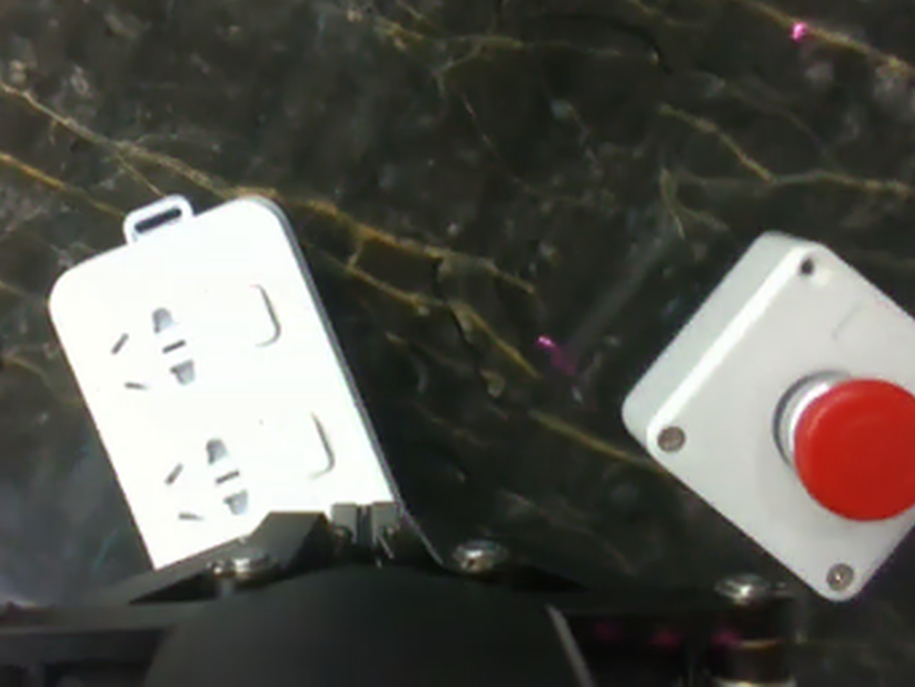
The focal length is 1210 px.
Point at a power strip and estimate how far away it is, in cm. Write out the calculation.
Position in the image: (213, 403)
Endpoints: (95, 424), (329, 330)
Span in pixels = sqrt((329 - 95)^2 + (424 - 330)^2) = 252 px
Real span ≈ 7.4 cm
Depth = focal length * real span / span in pixels = 1210 * 7.4 / 252 = 35.5 cm
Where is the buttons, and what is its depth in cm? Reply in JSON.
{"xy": [323, 444], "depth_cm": 35.8}
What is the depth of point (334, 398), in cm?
35.9
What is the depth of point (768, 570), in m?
0.390
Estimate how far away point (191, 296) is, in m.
0.355
